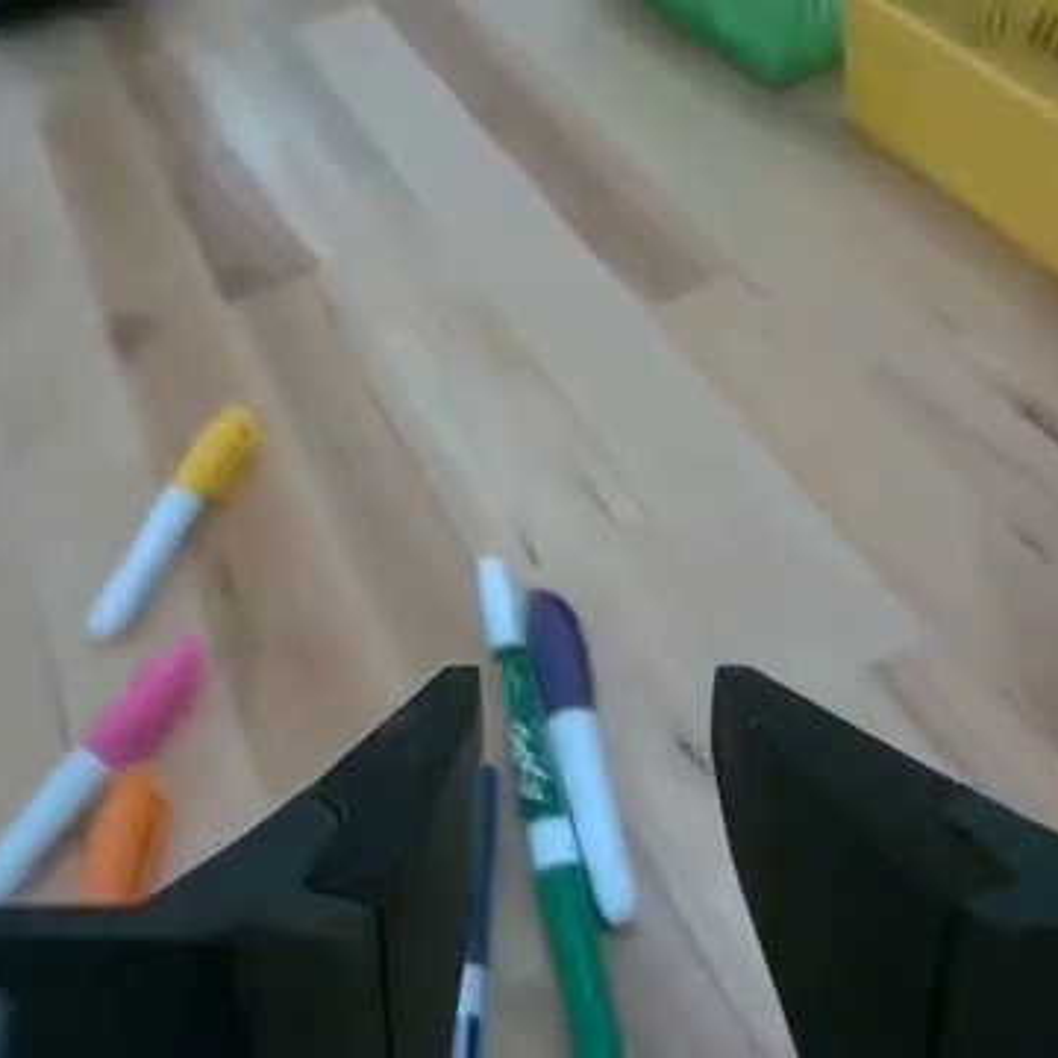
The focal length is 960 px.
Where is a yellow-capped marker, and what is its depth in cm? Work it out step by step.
Position in the image: (204, 474)
Edge pixels: (96, 639), (249, 409)
Size in the image = √((249 − 96)² + (639 − 409)²) = 276 px
Real size ≈ 8.8 cm
Depth = focal length × real size ÷ size in the image = 960 × 8.8 ÷ 276 = 30.6 cm
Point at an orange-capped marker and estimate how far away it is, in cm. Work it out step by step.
Position in the image: (127, 836)
Edge pixels: (91, 828), (162, 846)
Size in the image = √((162 − 91)² + (846 − 828)²) = 73 px
Real size ≈ 1.8 cm
Depth = focal length × real size ÷ size in the image = 960 × 1.8 ÷ 73 = 23.7 cm
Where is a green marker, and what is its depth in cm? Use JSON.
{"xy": [565, 897], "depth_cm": 21.6}
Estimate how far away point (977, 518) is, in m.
0.277
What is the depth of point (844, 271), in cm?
34.2
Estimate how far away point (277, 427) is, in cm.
32.0
